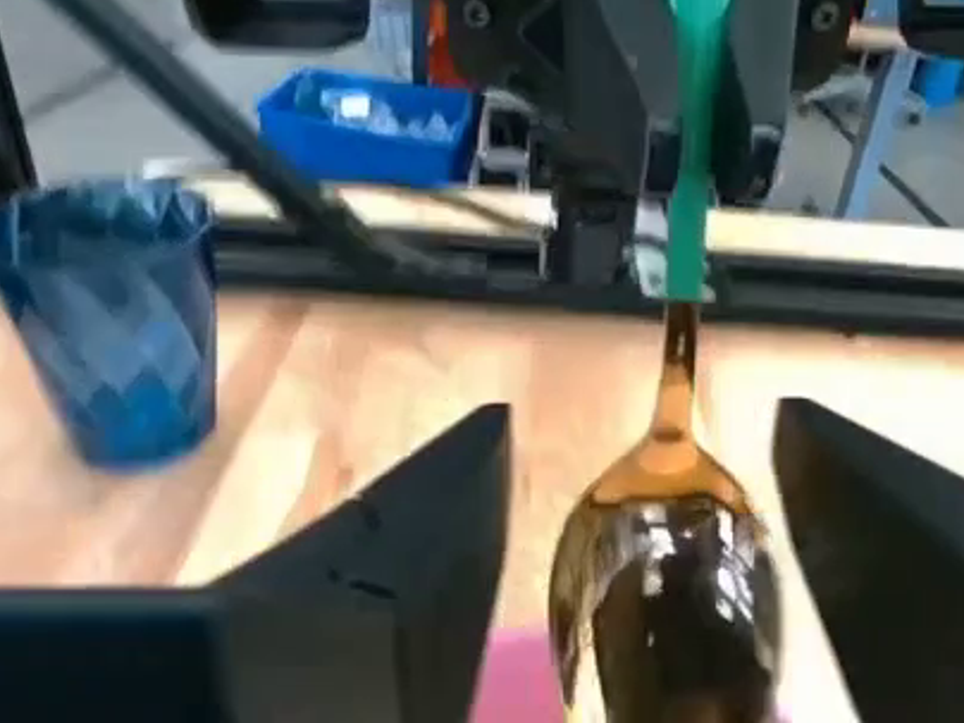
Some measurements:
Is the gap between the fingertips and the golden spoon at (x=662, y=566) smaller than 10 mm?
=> no
